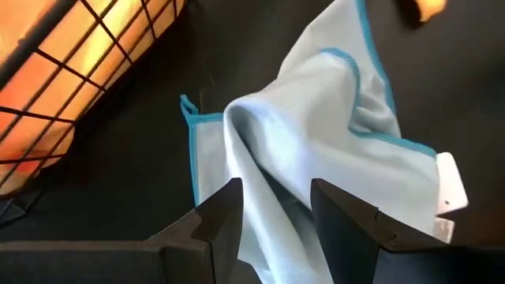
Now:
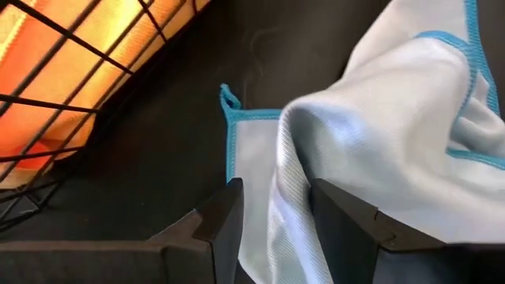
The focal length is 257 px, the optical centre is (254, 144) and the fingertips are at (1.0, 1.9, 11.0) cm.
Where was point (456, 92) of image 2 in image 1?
[346, 90]
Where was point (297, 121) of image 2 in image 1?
[236, 116]
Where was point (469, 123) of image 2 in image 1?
[366, 111]
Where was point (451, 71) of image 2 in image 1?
[341, 75]
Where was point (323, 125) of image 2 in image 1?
[256, 119]
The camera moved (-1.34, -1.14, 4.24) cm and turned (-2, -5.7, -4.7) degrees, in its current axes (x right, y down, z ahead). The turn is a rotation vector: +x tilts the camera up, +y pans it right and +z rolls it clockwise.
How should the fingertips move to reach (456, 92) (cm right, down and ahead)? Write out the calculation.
In image 1: (346, 90)
Lens distortion: small
Corrected for the turn = (346, 90) rotated by (2, 5.7, 4.7) degrees = (382, 87)
Parallax in x = 382 − 456 = -74 px
Pixels from centre = 382 − 254 = 128 px
Depth = (focal length × move right − pixels from centre × move ahead) ÷ parallax = (257 × (-1.34) − 128 × 4.24) ÷ (-74) = (-344.38 − 542.72) ÷ (-74) = -887.1 ÷ (-74) = 12.0 cm
Right of the camera ≈ 9.6 cm
Down from the camera ≈ -2.5 cm
From the fingertips = (right, down, depth) − fingertips = (9.6, -2.5, 12.0) − (1.0, 1.9, 11.0) = (8.6, -4.4, 1.0) cm
Would closing now pinch that exact spot? no
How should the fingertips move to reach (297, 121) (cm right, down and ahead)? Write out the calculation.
In image 1: (236, 116)
Lens distortion: small
Corrected for the turn = (236, 116) rotated by (2, 5.7, 4.7) degrees = (264, 107)
Parallax in x = 264 − 297 = -33 px
Pixels from centre = 264 − 254 = 10 px
Depth = (focal length × move right − pixels from centre × move ahead) ÷ parallax = (257 × (-1.34) − 10 × 4.24) ÷ (-33) = (-344.38 − 42.4) ÷ (-33) = -386.78 ÷ (-33) = 11.7 cm
Right of the camera = (x − centre x) × depth ÷ focal length = (297 − 254) × 11.7 ÷ 257 = 2.0 cm
Down from the camera = (y − centre y) × depth ÷ focal length = (121 − 144) × 11.7 ÷ 257 = -1.0 cm
From the fingertips = (right, down, depth) − fingertips = (2.0, -1.0, 11.7) − (1.0, 1.9, 11.0) = (1.0, -2.9, 0.7) cm
Would closing now pinch that exact spot? no
